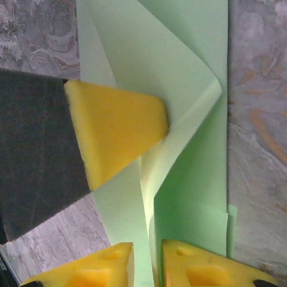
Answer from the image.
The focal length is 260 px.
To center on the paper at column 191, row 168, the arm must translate right.
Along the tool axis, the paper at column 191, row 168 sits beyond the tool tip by 0.02 meters.
